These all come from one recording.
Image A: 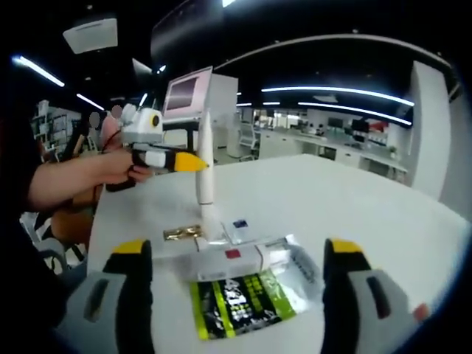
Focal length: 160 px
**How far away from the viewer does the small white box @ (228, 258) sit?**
14.1 centimetres

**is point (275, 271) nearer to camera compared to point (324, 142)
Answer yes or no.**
yes

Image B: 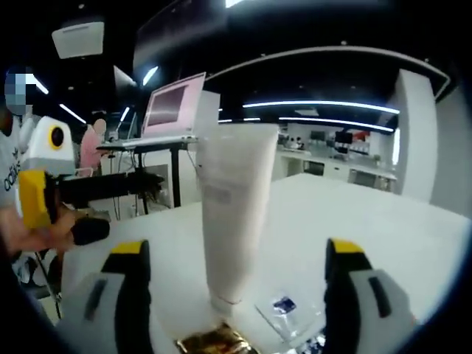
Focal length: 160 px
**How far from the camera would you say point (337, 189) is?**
60.4 centimetres

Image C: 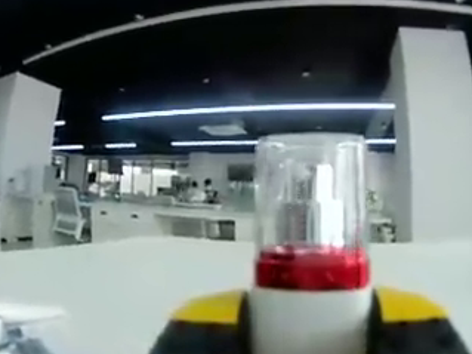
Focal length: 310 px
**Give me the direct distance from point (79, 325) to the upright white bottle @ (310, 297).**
32.2 centimetres

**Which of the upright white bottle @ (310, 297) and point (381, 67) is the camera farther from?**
point (381, 67)

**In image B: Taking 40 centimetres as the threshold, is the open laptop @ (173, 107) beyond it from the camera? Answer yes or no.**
yes

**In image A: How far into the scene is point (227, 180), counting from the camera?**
44.7 centimetres

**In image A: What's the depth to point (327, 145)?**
203.6 centimetres

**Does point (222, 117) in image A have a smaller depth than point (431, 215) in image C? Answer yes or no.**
no

